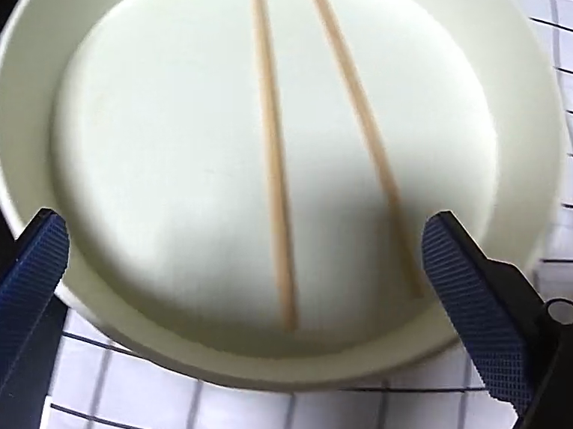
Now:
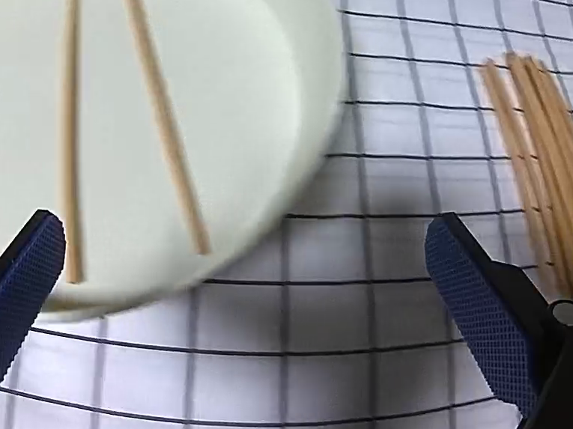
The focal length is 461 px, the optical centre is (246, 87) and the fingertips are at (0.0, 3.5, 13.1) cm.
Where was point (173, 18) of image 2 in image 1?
[369, 45]
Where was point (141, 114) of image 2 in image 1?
[354, 147]
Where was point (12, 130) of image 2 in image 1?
[201, 150]
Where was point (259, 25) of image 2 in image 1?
[454, 64]
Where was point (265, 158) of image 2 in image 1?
[473, 204]
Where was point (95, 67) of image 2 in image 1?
[295, 89]
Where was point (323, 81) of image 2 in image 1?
[540, 134]
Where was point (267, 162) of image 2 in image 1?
[475, 208]
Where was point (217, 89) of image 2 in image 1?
[423, 127]
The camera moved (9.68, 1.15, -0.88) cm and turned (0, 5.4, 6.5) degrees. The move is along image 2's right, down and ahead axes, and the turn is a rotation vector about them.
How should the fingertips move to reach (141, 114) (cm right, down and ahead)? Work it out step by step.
Same point in image 1: (354, 147)
Lens distortion: small
Without the rotation = (354, 147) rotated by (0, -5.4, -6.5) degrees = (315, 136)
Shift in x = 315 - 141 = 174 px
Pixels from centre = 315 - 246 = 69 px
Depth = (focal length * move right - pixels from centre * move ahead) / shift = (461 * 9.68 - 69 * (-0.88)) / 174 = (4462.48 - (-60.72)) / 174 = 4523.2 / 174 = 26.0 cm
Right of the camera = (x - centre x) * depth / focal length = (141 - 246) * 26.0 / 461 = -5.9 cm
Down from the camera = (y - centre y) * depth / focal length = (114 - 87) * 26.0 / 461 = 1.5 cm
Offset = (right, down, depth) - fingertips = (-5.9, 1.5, 26.0) - (0.0, 3.5, 13.1) = (-5.9, -2.0, 12.9) cm
Between the fingers? no
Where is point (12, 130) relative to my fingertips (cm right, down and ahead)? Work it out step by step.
Same point in image 1: (201, 150)
Lens distortion: too large to triangulate
Estimated depth: about 24.8 cm
Right of the camera: about -13.9 cm
Down from the camera: about 2.5 cm
Offset = (right, down, depth) - fingertips = (-13.9, 2.5, 24.8) - (0.0, 3.5, 13.1) = (-13.9, -1.0, 11.7) cm
Between the fingers? no
